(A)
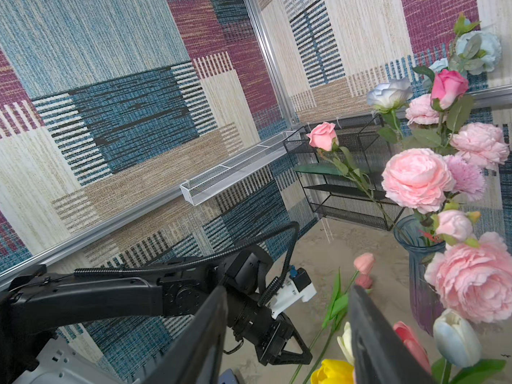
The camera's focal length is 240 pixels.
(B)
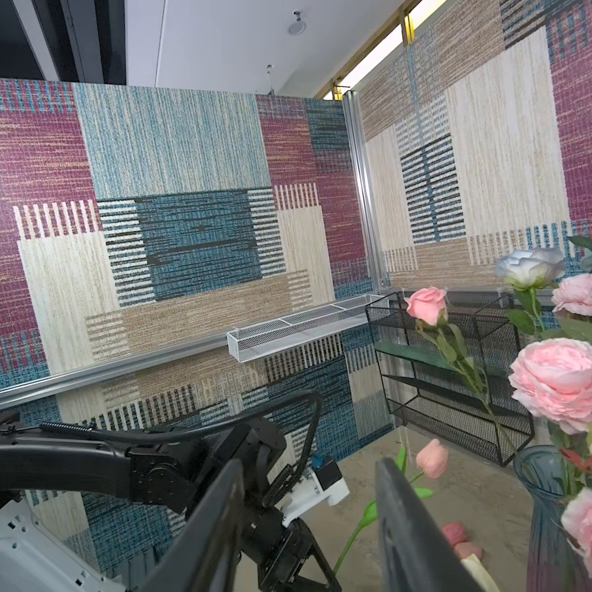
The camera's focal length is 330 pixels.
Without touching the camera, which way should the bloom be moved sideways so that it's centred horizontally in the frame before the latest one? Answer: left
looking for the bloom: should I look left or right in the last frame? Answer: right
